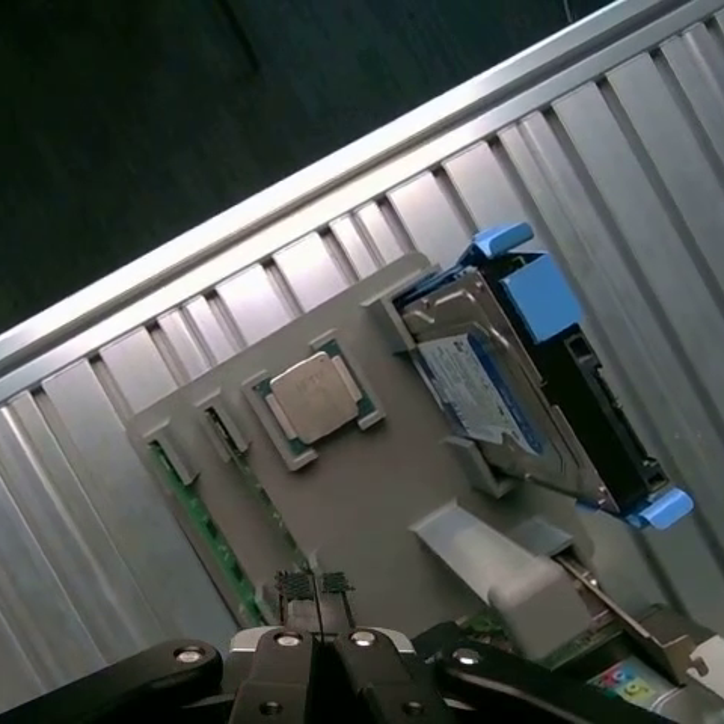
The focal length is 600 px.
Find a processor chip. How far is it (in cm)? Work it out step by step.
Pixel: (312, 400)
Opposite edges: (278, 420), (350, 376)
Size in pixels = √((350 − 278)² + (420 − 376)²) = 84 px
Real size ≈ 4.9 cm
Depth = focal length × real size ÷ size in pixels = 600 × 4.9 ÷ 84 = 35.0 cm
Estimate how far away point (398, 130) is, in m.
0.366
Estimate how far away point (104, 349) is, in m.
0.358
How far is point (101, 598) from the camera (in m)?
0.355
